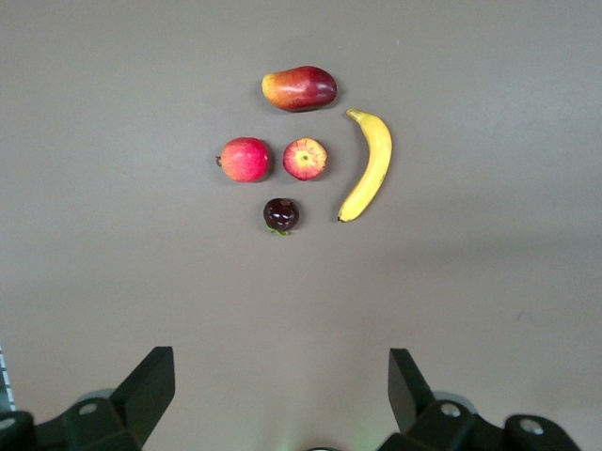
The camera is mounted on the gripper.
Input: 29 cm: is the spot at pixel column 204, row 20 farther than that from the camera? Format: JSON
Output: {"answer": true}
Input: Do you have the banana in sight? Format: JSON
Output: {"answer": true}
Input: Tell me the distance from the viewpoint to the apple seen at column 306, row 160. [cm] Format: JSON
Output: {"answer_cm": 58.2}
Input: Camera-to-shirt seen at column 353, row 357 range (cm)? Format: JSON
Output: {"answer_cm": null}
